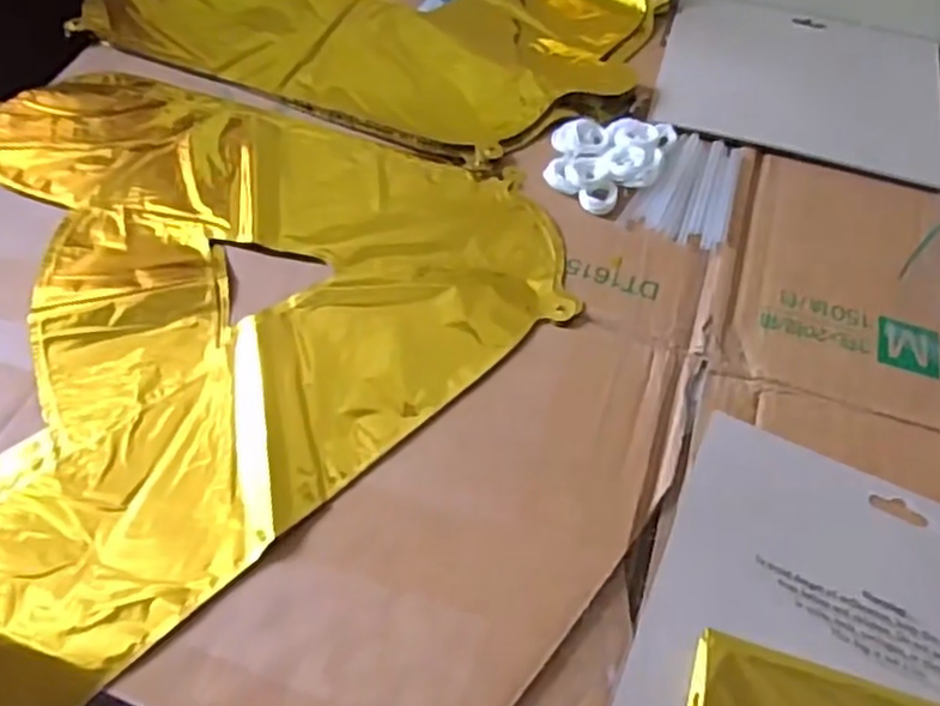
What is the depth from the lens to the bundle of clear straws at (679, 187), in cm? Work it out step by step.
Edge pixels: (719, 140), (680, 242)
True size across the view ≈ 6.9 cm
Apparent size = √((719 − 680)² + (242 − 140)²) = 109 px
Focal length ≈ 790 px
Distance from the camera = focal length × true size ÷ apparent size = 790 × 6.9 ÷ 109 = 50.0 cm
